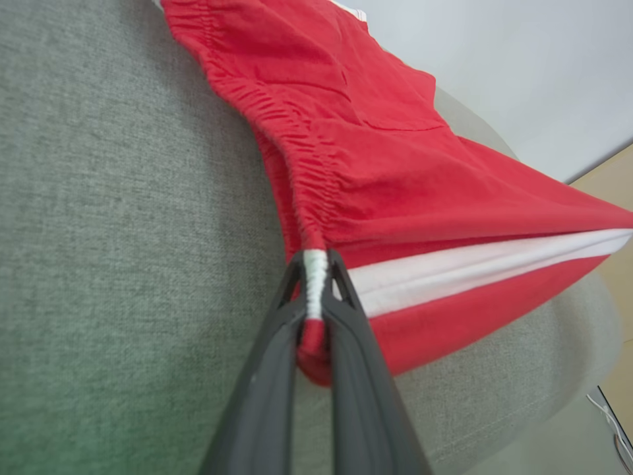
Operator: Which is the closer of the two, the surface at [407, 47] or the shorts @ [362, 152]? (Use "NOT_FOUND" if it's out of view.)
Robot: shorts @ [362, 152]
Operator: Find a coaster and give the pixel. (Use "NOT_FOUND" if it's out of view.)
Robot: NOT_FOUND
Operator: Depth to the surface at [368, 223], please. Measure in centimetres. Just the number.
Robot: 13.0
